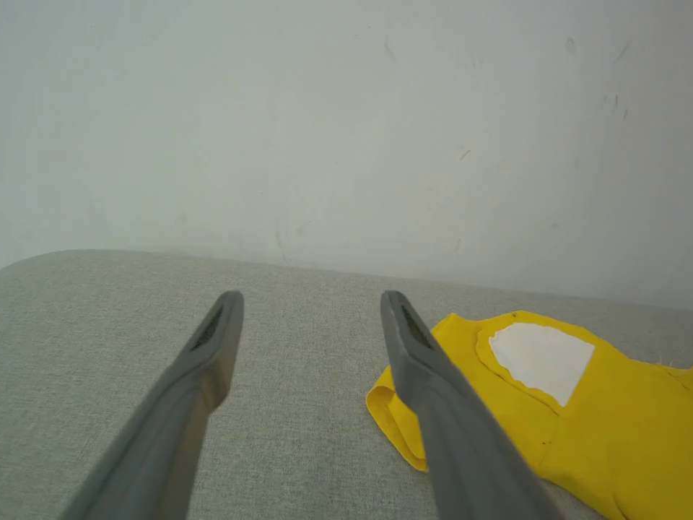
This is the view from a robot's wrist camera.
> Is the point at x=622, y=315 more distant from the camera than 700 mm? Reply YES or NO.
NO
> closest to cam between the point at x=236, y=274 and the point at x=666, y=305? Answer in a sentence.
From the camera's viewpoint, the closer of the point at x=236, y=274 and the point at x=666, y=305 is the point at x=236, y=274.
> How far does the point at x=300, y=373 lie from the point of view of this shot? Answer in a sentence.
The point at x=300, y=373 lies at roughly 246 mm from the camera.
